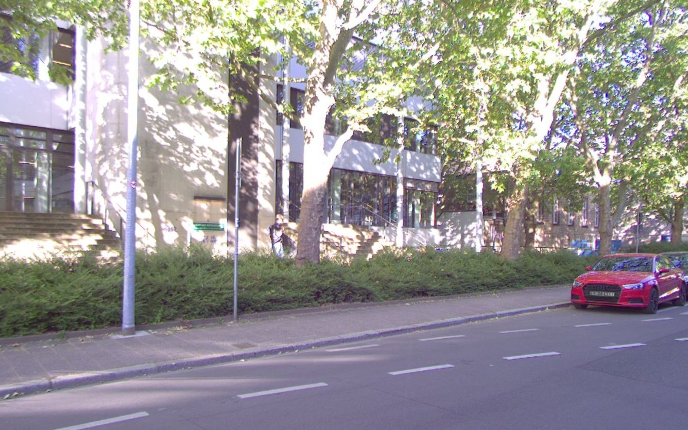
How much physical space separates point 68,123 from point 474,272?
1545 cm

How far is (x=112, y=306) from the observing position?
311 inches

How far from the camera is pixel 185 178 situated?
56.4 ft

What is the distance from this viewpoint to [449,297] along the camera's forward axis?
13810mm

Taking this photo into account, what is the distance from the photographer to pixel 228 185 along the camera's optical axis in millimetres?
18443

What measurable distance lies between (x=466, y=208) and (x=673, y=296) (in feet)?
102

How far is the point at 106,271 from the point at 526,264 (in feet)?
43.3

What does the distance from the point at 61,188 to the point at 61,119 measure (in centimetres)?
324

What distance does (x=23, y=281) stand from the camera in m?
7.42

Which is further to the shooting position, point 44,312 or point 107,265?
point 107,265

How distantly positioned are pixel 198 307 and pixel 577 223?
2176 inches

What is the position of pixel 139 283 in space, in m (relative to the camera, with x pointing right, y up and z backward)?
(-3.63, -1.17, -8.79)

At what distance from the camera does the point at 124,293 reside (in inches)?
306

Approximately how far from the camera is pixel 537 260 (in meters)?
17.9

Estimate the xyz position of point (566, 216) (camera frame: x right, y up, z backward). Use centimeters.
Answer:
(2288, -20, -5482)

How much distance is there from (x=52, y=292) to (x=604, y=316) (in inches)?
428

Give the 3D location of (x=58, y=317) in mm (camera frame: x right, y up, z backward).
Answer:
(-4243, -1467, -7256)

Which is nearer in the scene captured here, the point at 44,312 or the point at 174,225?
the point at 44,312

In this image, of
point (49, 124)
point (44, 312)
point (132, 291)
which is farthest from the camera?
point (49, 124)

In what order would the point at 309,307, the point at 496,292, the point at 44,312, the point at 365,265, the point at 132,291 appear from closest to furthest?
1. the point at 44,312
2. the point at 132,291
3. the point at 309,307
4. the point at 365,265
5. the point at 496,292

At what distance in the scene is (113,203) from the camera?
632 inches

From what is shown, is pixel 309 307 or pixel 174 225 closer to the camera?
pixel 309 307

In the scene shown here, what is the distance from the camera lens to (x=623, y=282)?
40.9 feet
